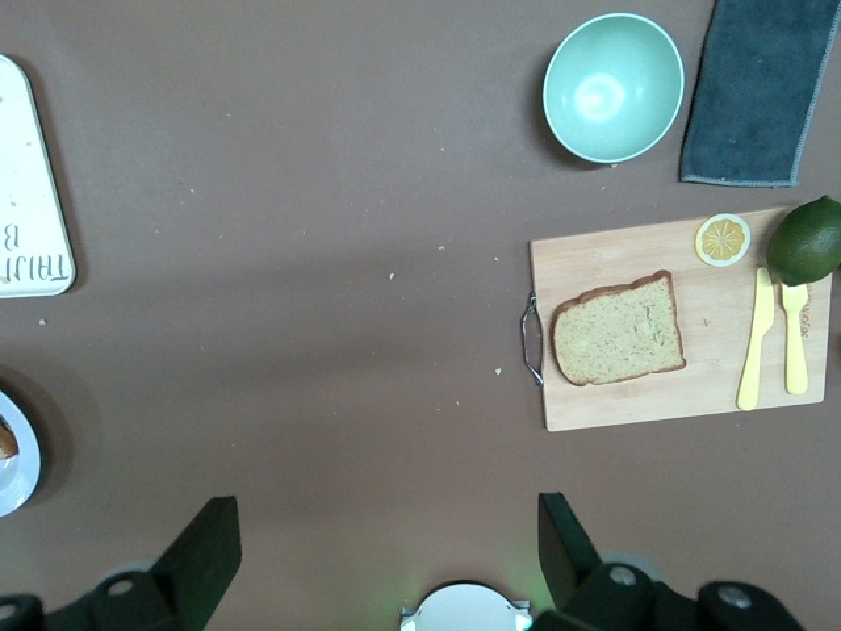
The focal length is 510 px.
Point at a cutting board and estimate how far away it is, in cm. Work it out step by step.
Position in the image: (570, 266)
Edges: (541, 333), (751, 310)
Size in the image = sqrt((751 - 541)**2 + (333 - 310)**2) = 211 px
Actual size ~ 23.9 cm
Distance from the camera = focal length * actual size / size in the image = 510 * 23.9 / 211 = 57.8 cm
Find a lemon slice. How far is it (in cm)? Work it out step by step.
Position in the image: (723, 239)
Edges: (703, 260), (743, 220)
Size in the image = sqrt((743 - 703)**2 + (260 - 220)**2) = 57 px
Actual size ~ 5.8 cm
Distance from the camera = focal length * actual size / size in the image = 510 * 5.8 / 57 = 51.9 cm
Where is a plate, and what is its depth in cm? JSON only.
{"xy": [24, 463], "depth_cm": 64.3}
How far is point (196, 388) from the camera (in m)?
0.642
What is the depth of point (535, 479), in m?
0.654
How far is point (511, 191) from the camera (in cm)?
56.3
